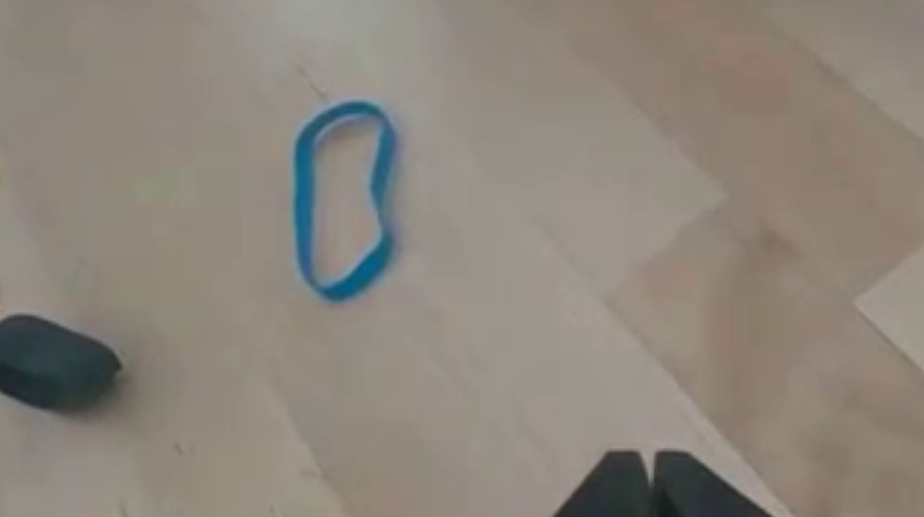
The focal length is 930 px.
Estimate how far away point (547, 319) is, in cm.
26.2
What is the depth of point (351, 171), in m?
0.305
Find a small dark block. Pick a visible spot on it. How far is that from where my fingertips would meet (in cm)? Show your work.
Where the fingertips would meet: pixel (645, 515), depth ~ 10.9 cm
Small dark block: pixel (32, 359), depth ~ 28.7 cm
Forward = object depth - fingertip depth = 28.7 - 10.9 = 17.8 cm
Right of the fingertips ~ -17.4 cm
Down from the fingertips ~ -1.8 cm
Total distance = sqrt(forward**2 + right**2 + down**2) = sqrt(17.8**2 + (-17.4)**2 + (-1.8)**2) = 25.0 cm
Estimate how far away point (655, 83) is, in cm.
28.5
